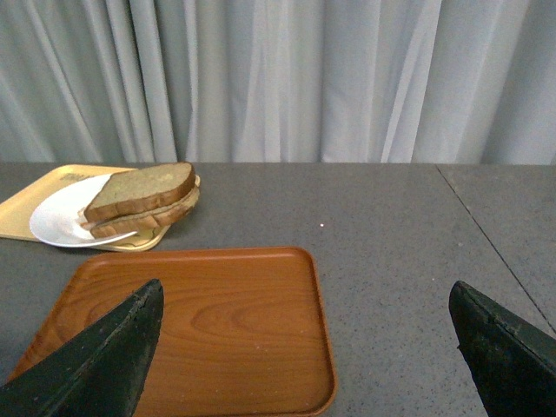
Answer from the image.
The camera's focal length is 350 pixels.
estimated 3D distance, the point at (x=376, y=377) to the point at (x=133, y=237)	37.3 cm
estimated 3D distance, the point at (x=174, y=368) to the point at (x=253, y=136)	45.9 cm
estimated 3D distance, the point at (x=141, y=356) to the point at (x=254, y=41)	57.7 cm
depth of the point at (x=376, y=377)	32.7 cm
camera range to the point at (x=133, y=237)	50.5 cm
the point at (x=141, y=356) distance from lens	8.6 cm
